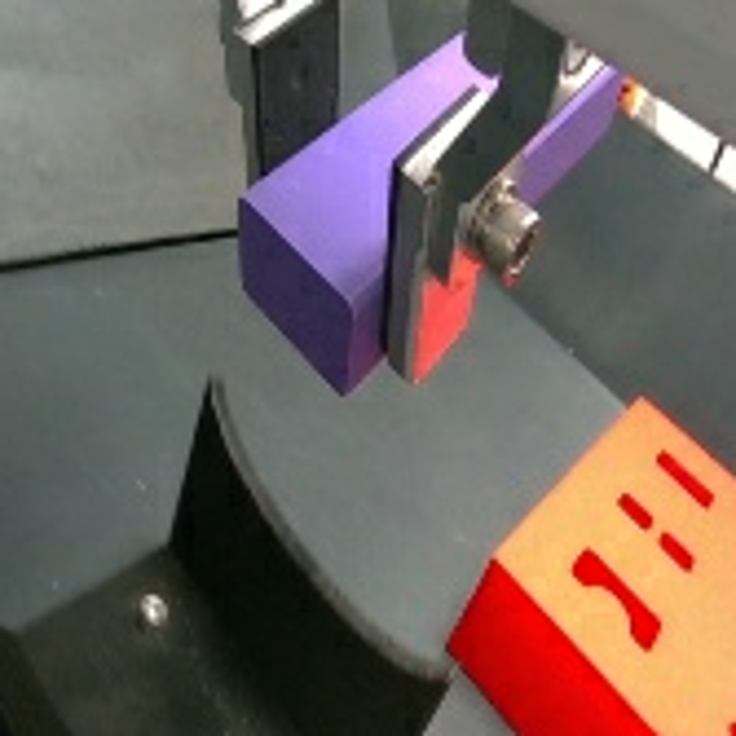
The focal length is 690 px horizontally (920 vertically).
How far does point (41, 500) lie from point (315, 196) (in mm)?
211

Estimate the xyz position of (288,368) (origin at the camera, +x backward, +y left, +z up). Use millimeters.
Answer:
(-423, 49, 0)

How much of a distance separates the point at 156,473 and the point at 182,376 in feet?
0.209

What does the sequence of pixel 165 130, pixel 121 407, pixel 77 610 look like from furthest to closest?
pixel 165 130
pixel 121 407
pixel 77 610

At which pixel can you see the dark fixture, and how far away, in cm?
(191, 702), 24.7 cm

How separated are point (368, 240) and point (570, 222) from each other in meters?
0.520

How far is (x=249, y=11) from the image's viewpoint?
13.0 centimetres

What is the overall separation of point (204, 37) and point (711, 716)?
441 mm

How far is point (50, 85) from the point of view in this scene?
39.7 centimetres

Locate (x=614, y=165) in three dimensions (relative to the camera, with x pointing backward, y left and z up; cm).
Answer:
(-59.3, -20.5, 12.7)

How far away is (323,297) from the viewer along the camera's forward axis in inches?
4.92

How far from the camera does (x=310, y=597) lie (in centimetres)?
24.2

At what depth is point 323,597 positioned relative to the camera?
238 mm

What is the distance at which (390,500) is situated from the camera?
0.384m

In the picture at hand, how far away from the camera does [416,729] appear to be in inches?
8.77

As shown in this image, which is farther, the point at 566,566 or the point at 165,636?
the point at 566,566

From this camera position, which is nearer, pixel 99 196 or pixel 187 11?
pixel 99 196

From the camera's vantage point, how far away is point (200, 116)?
1.585ft
